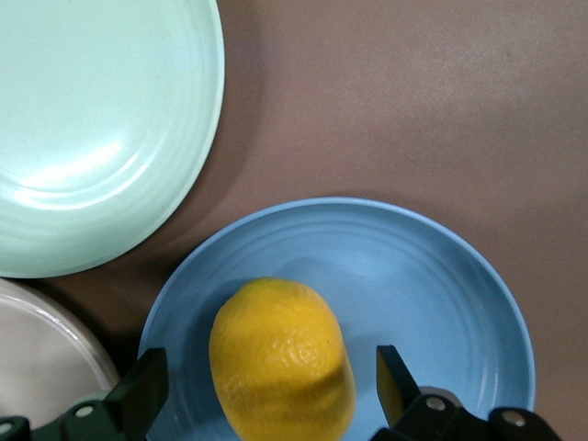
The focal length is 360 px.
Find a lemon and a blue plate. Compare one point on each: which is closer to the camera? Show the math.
Lemon: at (280, 360), depth ≈ 13.2 cm
Blue plate: at (432, 275), depth ≈ 17.6 cm
Depths: 13.2 < 17.6
Closer: lemon
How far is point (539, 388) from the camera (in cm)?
19.6
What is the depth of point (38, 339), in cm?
19.1
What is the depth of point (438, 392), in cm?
18.2
